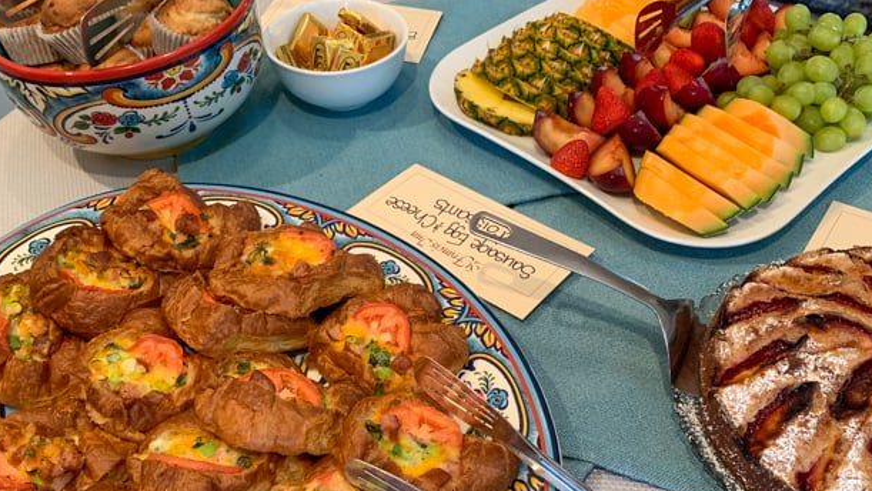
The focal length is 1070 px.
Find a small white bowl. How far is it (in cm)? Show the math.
Position in the image: (344, 80)
Edges: (266, 53), (403, 56)
Size in the image = √((403 − 266)² + (56 − 53)²) = 137 px
Real size ≈ 10.8 cm
Depth = focal length × real size / size in the image = 1070 × 10.8 / 137 = 84.4 cm
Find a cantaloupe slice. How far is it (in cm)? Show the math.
Position in the image: (737, 149)
Edges: (682, 117), (791, 179)
Size in the image = √((791 − 682)² + (179 − 117)²) = 125 px
Real size ≈ 9.1 cm
Depth = focal length × real size / size in the image = 1070 × 9.1 / 125 = 77.9 cm
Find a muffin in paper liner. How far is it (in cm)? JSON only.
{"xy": [186, 17], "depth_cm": 73.1}
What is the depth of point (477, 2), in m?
0.97
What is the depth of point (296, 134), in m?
0.85
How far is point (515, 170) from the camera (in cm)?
82.6
